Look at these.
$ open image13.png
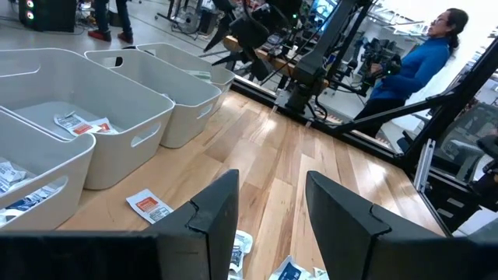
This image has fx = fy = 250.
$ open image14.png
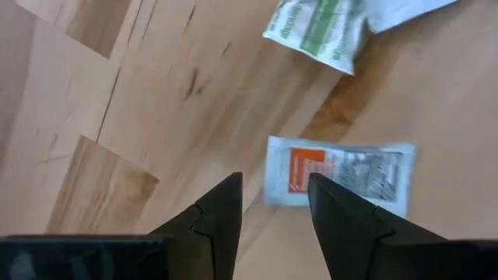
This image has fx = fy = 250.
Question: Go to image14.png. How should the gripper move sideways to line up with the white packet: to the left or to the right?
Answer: right

